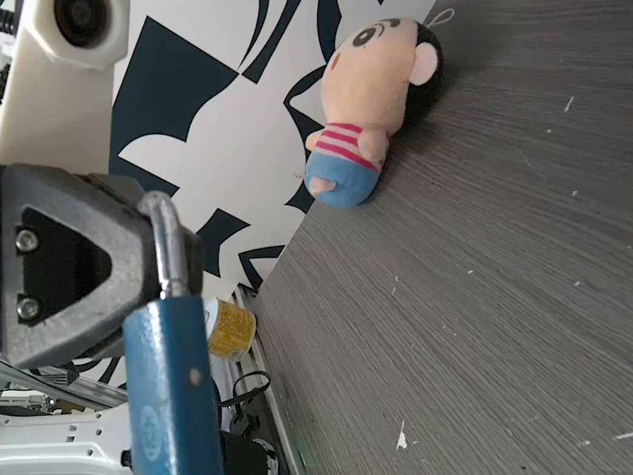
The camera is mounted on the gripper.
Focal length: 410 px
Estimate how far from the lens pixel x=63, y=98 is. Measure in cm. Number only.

14.3

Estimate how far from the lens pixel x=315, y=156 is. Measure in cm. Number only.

47.8

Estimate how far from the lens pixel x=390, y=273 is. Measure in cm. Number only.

42.0

